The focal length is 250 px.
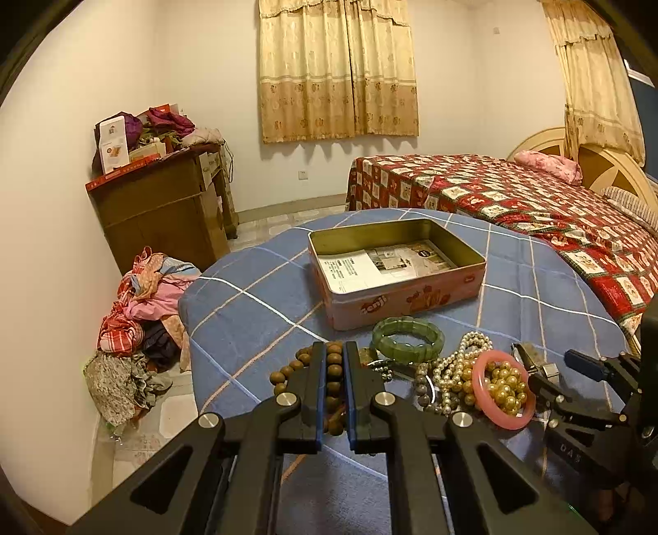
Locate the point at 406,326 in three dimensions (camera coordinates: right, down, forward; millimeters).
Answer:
(75, 43, 245)

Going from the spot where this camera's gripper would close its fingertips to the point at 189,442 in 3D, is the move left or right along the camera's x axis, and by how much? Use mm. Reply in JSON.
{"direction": "left", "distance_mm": 37}

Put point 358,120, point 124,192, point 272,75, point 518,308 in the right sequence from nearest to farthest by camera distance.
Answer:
point 518,308, point 124,192, point 272,75, point 358,120

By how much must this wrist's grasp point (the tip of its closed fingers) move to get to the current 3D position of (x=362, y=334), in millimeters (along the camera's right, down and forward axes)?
(32, 17, 124)

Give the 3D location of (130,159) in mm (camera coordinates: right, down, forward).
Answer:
(-973, -599, 824)

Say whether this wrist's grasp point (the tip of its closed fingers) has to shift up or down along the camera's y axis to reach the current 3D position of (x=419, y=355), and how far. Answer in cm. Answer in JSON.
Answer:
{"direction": "down", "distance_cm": 2.5}

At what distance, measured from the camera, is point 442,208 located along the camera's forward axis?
77.2cm

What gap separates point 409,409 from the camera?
67 mm

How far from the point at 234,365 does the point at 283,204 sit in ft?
7.472

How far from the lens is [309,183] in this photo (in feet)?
7.489

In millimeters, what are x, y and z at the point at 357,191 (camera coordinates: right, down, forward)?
(164, -588, 1551)

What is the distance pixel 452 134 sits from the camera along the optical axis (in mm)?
2279

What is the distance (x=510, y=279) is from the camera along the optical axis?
1.013 feet

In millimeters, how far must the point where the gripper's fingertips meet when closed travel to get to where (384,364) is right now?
104

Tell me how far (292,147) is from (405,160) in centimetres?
123.1

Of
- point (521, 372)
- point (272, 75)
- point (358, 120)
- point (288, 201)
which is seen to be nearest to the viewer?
point (521, 372)

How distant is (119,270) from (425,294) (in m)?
1.440

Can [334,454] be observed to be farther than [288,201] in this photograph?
No

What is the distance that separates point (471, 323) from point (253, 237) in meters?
1.924

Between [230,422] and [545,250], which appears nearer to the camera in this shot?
[230,422]

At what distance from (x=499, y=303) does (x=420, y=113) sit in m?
2.644

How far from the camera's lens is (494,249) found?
380 millimetres

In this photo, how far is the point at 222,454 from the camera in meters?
0.054

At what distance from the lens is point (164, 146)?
2.941 feet

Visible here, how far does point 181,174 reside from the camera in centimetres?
89.6

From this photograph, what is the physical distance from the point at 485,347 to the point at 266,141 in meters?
2.211

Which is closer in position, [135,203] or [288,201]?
[135,203]
